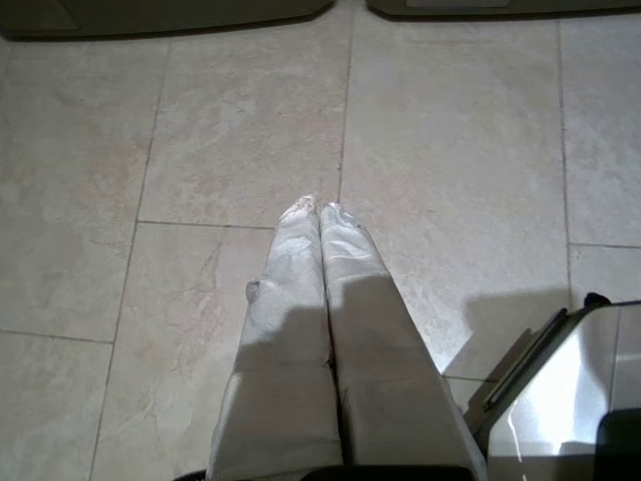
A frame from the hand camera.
How far is the spot at 524,451 from me, looking through this camera?

approx. 46.3 cm

How far is the spot at 155,314 from me, looking through this camera?

approx. 77.9 cm

How far is the spot at 133,324 from me, looking through this camera?

approx. 77.8 cm

How far is the spot at 477,346 from me, looking through this camera?

approx. 72.4 cm

